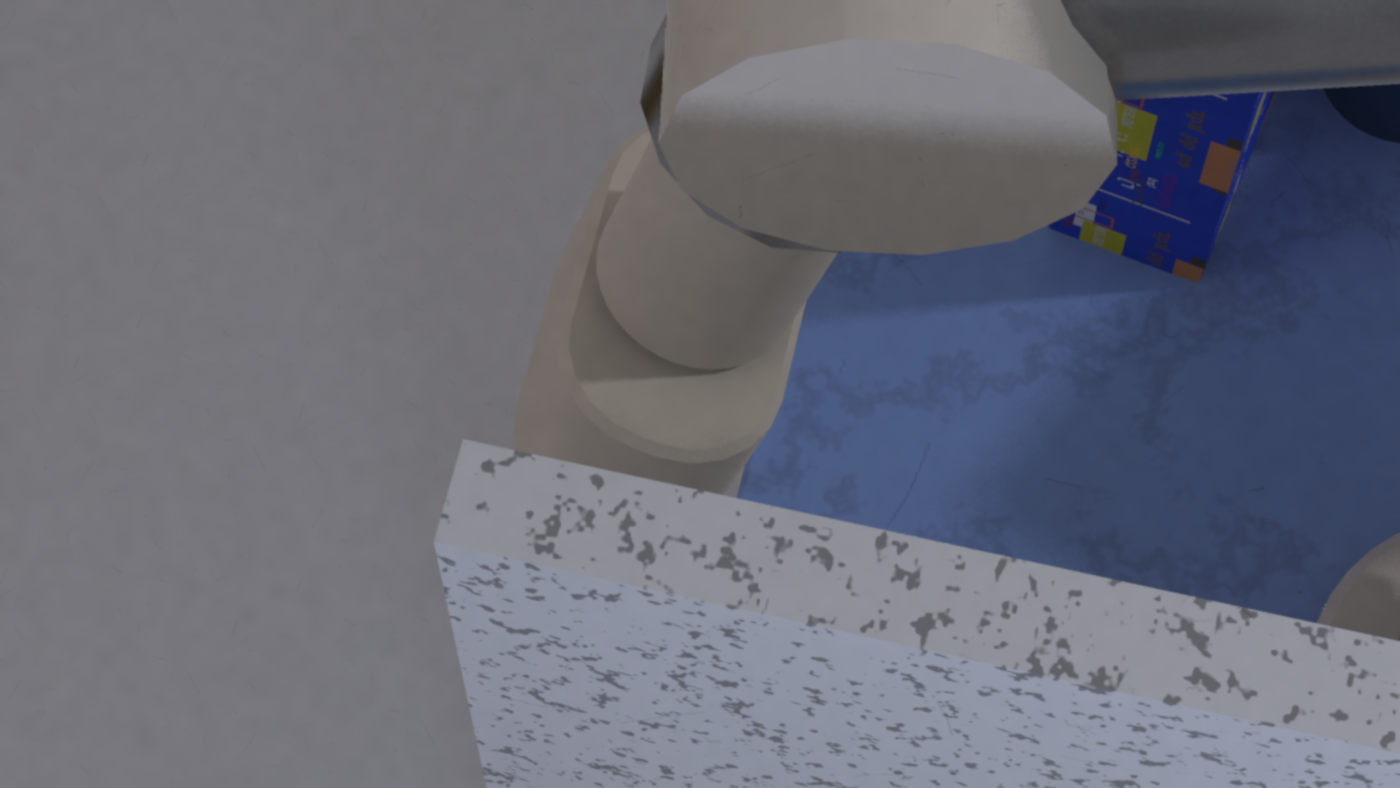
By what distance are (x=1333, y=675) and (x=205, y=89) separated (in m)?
1.690

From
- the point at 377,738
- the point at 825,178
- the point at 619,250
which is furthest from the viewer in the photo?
the point at 377,738

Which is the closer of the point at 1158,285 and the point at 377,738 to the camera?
the point at 1158,285

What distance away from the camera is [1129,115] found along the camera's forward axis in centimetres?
103.4

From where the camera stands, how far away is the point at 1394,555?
1036 millimetres

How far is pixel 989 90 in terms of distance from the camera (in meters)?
0.630

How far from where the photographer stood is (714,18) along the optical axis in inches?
25.07

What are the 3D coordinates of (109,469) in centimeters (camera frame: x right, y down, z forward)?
(-37.4, 4.8, 206.0)

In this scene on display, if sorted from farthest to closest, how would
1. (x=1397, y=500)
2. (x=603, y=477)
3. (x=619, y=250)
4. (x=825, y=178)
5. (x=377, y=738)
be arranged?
(x=377, y=738)
(x=1397, y=500)
(x=619, y=250)
(x=825, y=178)
(x=603, y=477)

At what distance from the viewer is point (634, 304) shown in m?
0.778

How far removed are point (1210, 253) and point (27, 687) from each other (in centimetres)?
109.2

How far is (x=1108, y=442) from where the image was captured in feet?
3.577

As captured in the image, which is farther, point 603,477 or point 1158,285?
point 1158,285

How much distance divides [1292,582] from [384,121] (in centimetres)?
118.8

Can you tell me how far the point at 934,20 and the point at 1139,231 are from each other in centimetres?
49.2

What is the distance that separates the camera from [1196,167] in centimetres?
104.5

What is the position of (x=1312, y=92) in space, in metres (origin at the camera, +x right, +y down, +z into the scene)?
(0.215, -0.106, 1.144)

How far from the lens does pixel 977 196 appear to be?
671 millimetres

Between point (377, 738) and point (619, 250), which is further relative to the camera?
point (377, 738)

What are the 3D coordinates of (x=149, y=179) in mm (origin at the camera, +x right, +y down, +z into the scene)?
(-362, -141, 2144)

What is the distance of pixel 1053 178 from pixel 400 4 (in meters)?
1.574

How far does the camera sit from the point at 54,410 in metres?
2.077

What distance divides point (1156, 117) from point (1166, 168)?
30 mm
